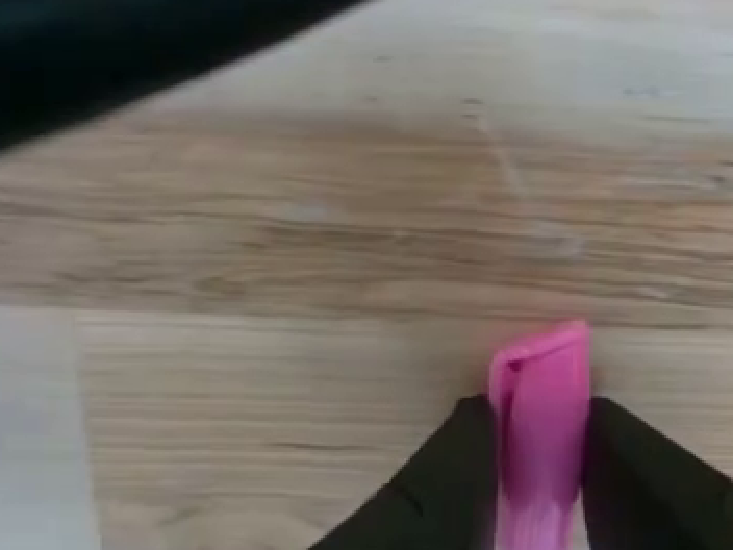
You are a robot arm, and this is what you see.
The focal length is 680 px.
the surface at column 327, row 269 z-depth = 0.097 metres
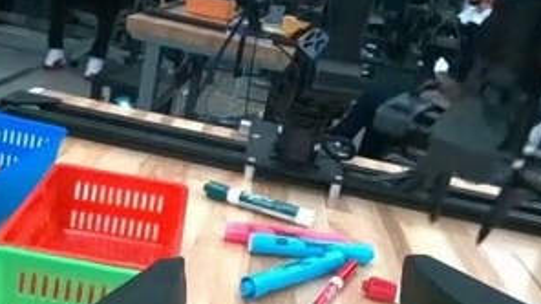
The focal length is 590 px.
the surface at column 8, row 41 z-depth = 4.489 metres
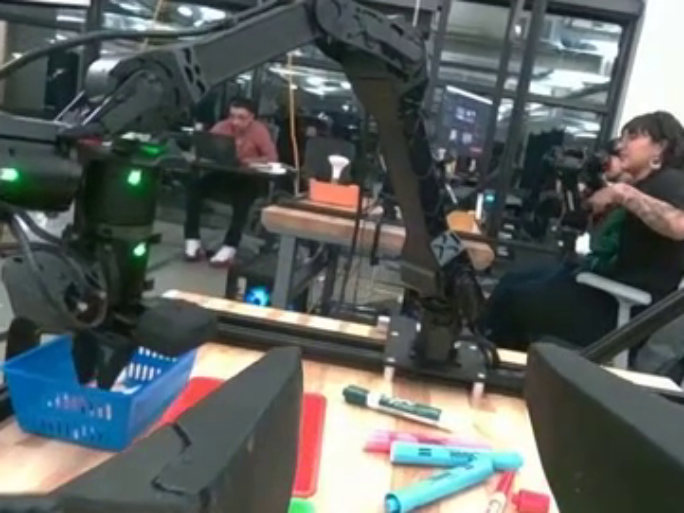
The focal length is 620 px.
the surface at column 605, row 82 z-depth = 3.932 metres
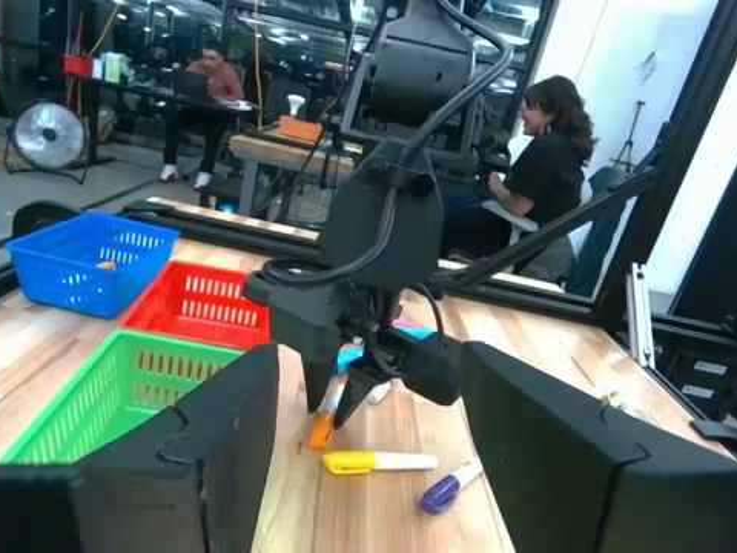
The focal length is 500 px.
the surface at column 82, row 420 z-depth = 0.287 metres
